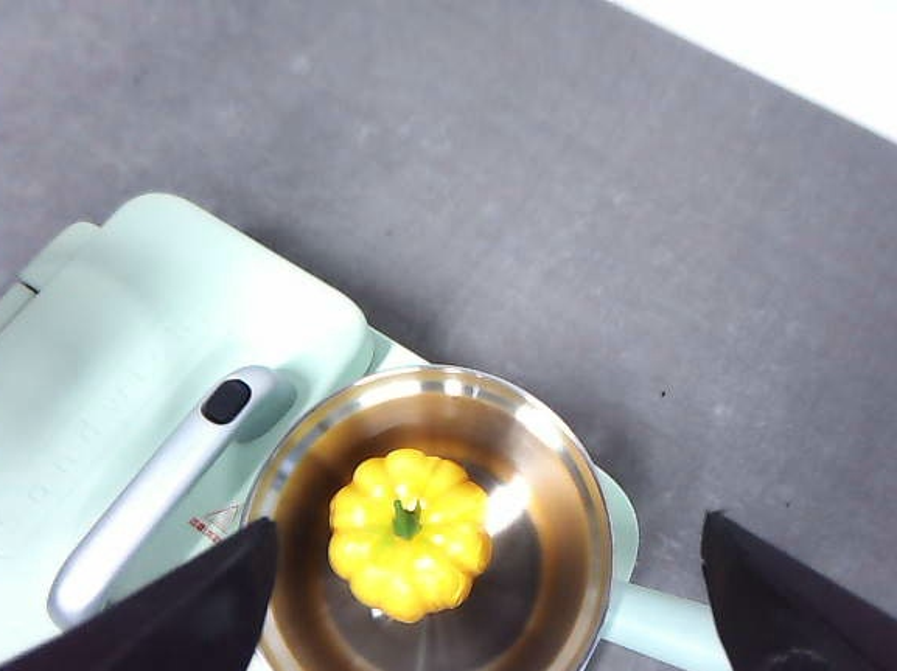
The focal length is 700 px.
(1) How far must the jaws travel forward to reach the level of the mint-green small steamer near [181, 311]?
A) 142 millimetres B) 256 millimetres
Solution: B
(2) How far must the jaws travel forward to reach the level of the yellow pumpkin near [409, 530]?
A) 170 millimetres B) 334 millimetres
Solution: A
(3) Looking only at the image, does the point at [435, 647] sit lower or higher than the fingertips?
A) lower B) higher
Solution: A
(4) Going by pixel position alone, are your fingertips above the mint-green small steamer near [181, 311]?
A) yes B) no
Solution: B
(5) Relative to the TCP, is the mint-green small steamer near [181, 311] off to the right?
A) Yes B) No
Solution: B
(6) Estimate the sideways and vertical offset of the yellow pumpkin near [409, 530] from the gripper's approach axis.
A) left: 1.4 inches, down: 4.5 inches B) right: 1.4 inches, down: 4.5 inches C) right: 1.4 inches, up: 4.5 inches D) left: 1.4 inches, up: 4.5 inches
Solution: A
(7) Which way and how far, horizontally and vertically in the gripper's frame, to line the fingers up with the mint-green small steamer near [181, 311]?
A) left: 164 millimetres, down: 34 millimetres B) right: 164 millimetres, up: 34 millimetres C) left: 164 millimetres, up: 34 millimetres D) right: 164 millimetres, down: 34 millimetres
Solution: A
